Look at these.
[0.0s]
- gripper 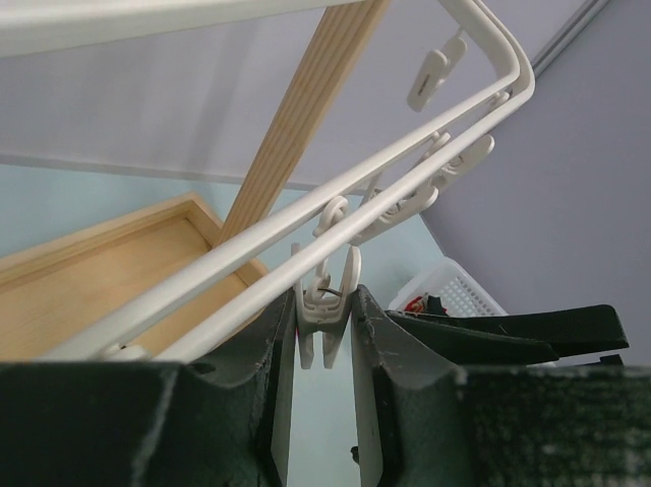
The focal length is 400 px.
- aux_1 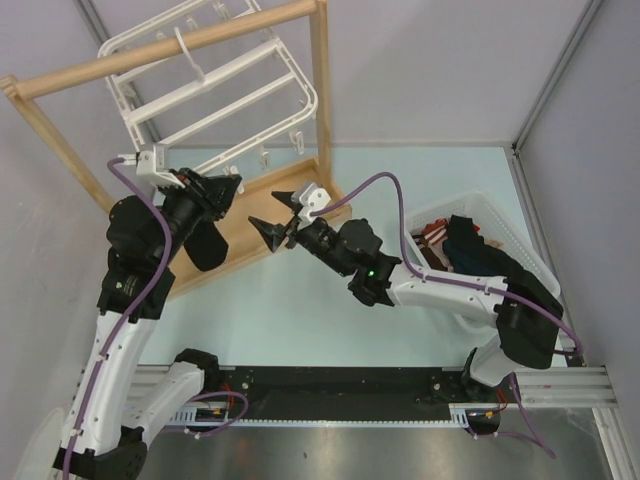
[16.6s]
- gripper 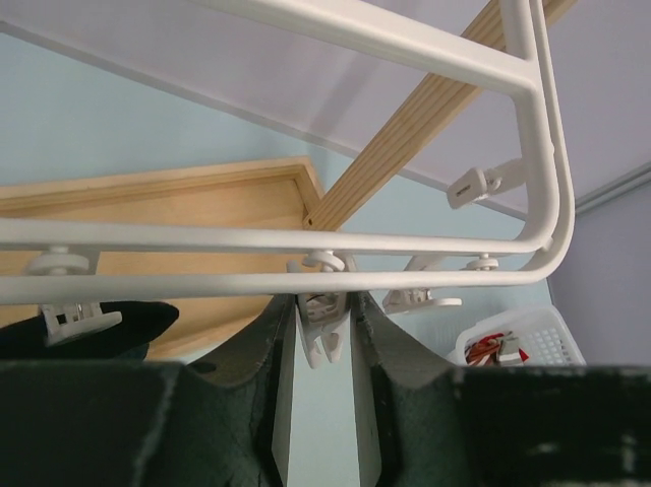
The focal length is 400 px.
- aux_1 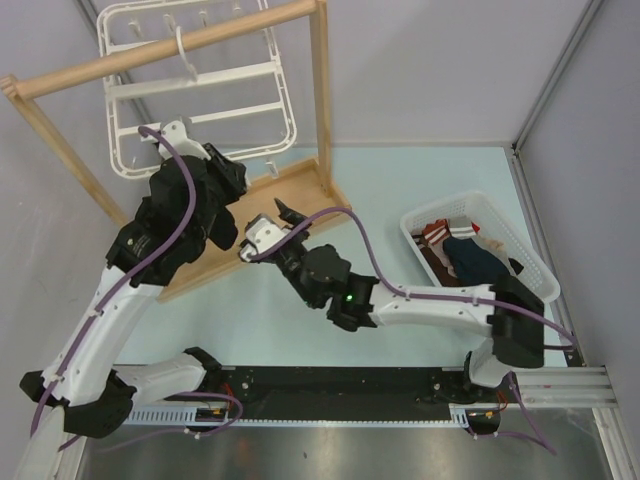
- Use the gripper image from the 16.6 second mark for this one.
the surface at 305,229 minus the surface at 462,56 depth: 50 cm.
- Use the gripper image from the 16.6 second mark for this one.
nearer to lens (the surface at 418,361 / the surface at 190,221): The surface at 418,361.
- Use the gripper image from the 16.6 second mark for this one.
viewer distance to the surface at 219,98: 68 cm.
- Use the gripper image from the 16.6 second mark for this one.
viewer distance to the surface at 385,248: 14 cm.
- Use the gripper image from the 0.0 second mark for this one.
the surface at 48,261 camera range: 48 cm.
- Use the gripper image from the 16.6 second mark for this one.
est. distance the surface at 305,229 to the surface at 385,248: 52 cm.
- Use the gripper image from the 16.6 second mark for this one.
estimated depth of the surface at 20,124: 52 cm.
